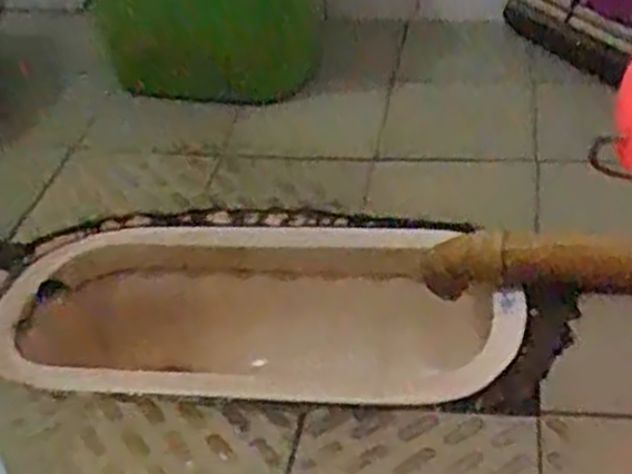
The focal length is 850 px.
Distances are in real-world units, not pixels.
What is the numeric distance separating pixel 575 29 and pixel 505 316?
63.5 cm

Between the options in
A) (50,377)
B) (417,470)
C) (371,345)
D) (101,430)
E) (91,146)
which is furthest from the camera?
(91,146)

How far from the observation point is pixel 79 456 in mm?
742

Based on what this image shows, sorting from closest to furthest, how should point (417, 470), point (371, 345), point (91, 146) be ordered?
point (417, 470) → point (371, 345) → point (91, 146)

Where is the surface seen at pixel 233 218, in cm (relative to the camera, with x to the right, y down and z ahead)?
(-9.8, -2.2, 101.2)

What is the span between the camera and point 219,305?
104.5cm

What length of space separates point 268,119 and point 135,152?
0.592ft

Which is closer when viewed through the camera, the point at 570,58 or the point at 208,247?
the point at 208,247

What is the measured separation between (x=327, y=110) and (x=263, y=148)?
0.112 m

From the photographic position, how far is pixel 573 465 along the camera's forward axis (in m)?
0.676

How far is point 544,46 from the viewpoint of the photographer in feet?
4.313

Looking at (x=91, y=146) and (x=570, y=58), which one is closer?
(x=91, y=146)

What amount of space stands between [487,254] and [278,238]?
0.855 ft

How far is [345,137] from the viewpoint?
122.9cm

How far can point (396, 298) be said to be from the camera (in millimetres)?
958

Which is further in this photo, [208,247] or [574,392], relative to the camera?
[208,247]

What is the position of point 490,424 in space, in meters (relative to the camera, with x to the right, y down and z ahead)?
(0.147, 0.158, 0.713)

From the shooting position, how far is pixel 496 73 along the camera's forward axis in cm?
133.0

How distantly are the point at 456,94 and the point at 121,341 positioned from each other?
610 mm

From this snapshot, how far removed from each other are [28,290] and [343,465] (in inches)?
18.72

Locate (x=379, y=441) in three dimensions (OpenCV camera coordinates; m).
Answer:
(0.054, 0.172, 0.718)

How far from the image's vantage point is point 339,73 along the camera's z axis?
1.170 metres

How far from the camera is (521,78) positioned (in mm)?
1350
